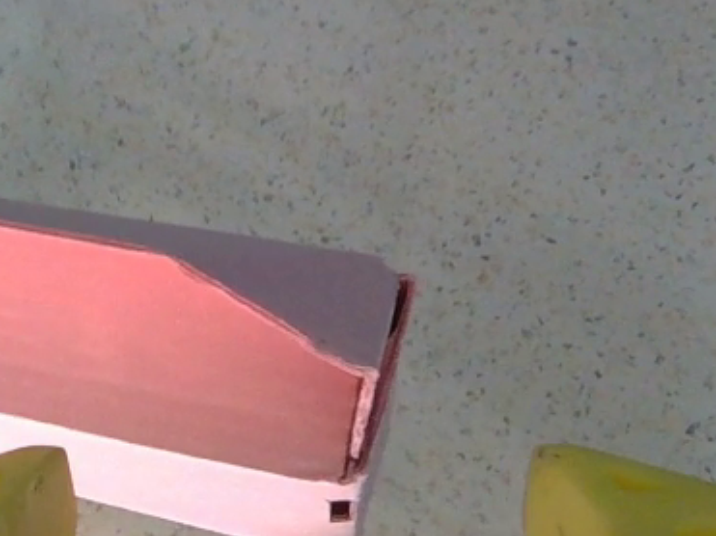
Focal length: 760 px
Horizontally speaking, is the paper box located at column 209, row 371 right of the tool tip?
No.
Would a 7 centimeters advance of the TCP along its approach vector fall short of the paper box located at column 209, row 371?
No.
